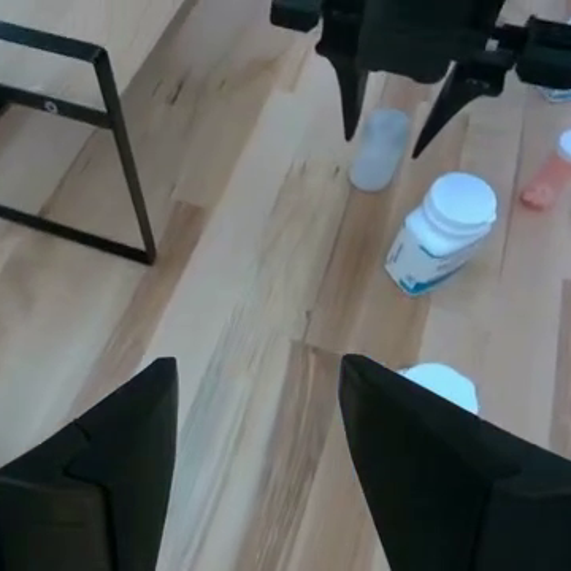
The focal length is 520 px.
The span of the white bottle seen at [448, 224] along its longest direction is 8.8 centimeters.
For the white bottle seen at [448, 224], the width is 4.7 centimeters.
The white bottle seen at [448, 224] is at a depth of 30.5 centimeters.
